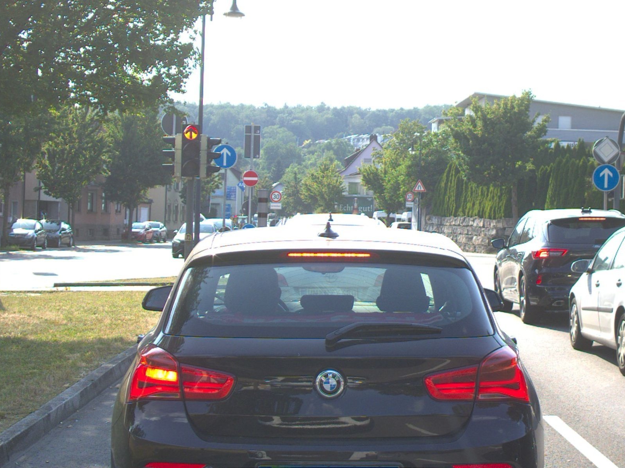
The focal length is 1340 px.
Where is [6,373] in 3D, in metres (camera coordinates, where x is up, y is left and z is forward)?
(-1.19, 2.63, 11.57)

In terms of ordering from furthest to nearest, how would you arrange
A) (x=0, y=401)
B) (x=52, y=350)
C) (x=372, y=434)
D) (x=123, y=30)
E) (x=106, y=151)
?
(x=106, y=151), (x=123, y=30), (x=52, y=350), (x=0, y=401), (x=372, y=434)

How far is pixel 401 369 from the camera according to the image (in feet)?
16.0

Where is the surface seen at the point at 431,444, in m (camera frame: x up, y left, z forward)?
(-0.76, -0.43, 4.86)

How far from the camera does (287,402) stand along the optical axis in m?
4.66

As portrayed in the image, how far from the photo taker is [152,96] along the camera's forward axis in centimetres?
1695

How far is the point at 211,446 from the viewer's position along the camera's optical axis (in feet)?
15.8

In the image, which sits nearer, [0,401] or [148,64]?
[0,401]

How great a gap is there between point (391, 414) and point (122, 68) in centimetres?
1191

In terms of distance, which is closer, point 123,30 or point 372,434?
point 372,434

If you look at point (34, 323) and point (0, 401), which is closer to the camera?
point (0, 401)

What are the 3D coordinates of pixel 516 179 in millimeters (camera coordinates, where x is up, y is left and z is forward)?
(2475, -9343, 61317)

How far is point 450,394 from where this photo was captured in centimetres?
497

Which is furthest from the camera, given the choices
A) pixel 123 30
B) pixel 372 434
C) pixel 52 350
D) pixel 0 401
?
pixel 123 30

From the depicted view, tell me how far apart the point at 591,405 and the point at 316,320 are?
5.82 m

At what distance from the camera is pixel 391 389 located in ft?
16.0

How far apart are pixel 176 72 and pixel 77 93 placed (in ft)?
5.33

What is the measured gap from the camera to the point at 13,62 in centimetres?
1770

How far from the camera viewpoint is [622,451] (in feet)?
28.4

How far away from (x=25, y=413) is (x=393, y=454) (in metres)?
5.03

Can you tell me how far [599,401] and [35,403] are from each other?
14.8 feet

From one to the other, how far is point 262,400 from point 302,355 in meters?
0.22

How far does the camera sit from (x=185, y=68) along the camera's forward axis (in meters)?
17.2
